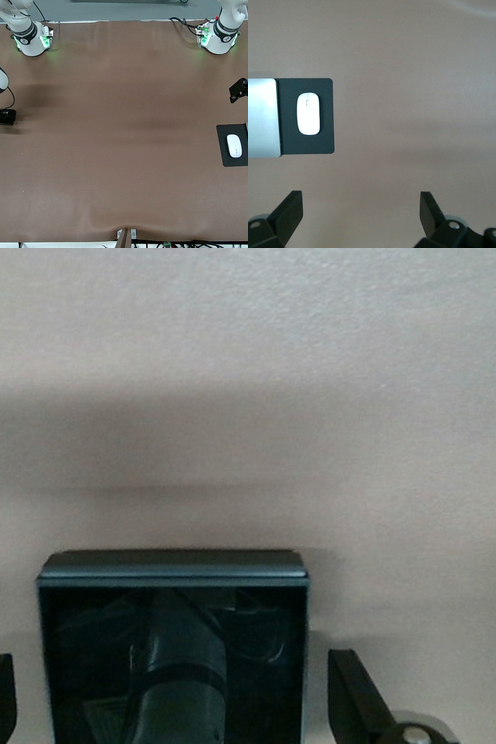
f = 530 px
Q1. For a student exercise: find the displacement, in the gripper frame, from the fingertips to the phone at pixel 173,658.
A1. I'd say 2 millimetres to the right, 11 millimetres up and 20 millimetres back.

